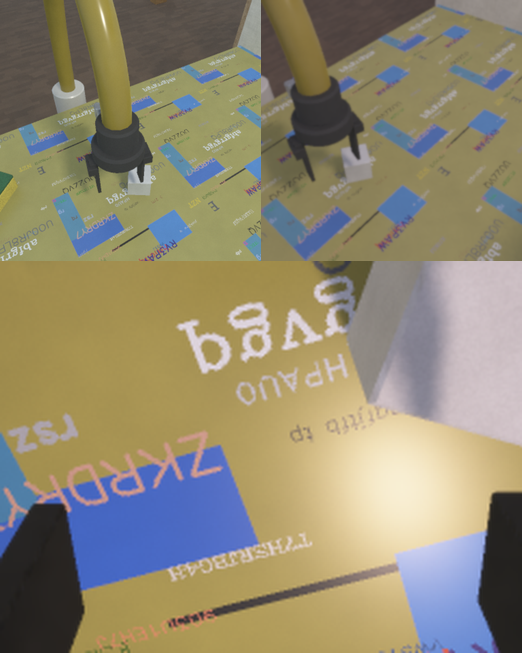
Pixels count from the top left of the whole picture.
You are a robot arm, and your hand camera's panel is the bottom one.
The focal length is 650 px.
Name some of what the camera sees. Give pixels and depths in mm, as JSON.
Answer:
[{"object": "cube", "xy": [492, 316], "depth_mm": 126}]

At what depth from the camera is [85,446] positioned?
19.3 centimetres

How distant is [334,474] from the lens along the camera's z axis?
0.20 meters

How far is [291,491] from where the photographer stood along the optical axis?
200 millimetres

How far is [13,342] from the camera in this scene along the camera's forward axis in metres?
0.18

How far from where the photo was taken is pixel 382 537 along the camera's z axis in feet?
0.68

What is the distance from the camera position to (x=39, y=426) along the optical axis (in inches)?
7.48

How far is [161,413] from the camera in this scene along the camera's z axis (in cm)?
18.7
